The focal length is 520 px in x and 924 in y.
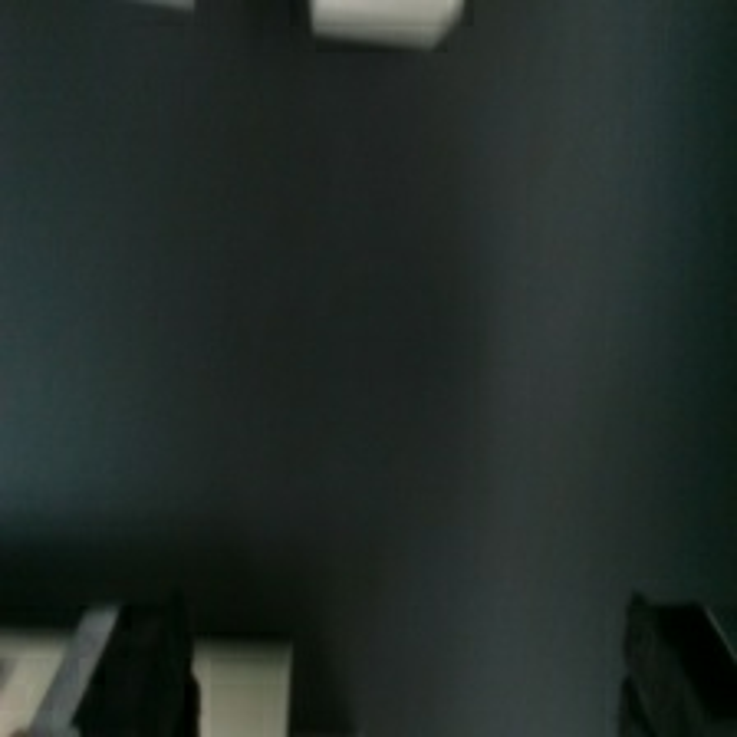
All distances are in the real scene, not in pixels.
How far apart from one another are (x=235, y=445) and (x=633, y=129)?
11.5cm

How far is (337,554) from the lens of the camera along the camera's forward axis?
14.4cm

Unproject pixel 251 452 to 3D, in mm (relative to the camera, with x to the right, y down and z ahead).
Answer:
(-33, 13, 139)

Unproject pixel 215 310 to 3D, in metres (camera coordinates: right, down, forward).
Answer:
(-0.041, -0.008, 0.133)

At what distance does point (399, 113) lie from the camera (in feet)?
0.43

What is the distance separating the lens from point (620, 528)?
0.492 feet

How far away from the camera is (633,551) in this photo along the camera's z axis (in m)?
0.15

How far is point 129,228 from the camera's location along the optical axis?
0.425 feet

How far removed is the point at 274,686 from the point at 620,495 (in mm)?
102

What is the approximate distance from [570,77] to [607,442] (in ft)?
0.19

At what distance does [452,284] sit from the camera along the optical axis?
0.452ft

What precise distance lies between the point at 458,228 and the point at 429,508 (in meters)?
0.04

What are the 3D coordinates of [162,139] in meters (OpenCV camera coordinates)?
(-0.052, -0.031, 0.128)

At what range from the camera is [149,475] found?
0.14 metres

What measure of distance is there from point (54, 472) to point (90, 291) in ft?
0.10

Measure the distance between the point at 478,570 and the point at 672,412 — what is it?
0.197 feet

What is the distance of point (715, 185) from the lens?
141mm

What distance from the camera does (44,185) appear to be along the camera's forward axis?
127 millimetres
